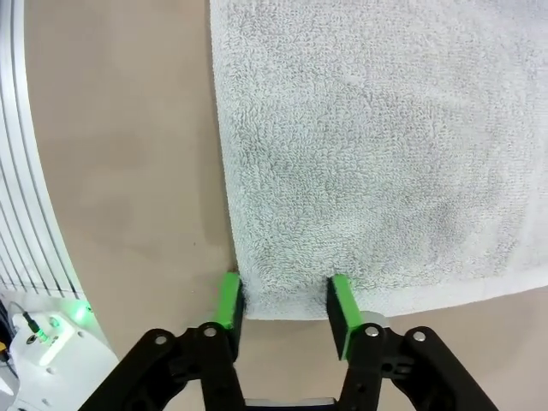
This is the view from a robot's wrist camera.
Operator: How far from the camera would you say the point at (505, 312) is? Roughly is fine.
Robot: It's 16 centimetres away.
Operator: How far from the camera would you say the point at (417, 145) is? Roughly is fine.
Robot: It's 12 centimetres away.
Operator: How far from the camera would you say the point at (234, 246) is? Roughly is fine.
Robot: It's 14 centimetres away.
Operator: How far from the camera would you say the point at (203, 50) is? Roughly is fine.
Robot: It's 11 centimetres away.
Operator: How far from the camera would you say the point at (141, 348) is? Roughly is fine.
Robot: It's 9 centimetres away.
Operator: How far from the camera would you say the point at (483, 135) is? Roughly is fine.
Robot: It's 12 centimetres away.
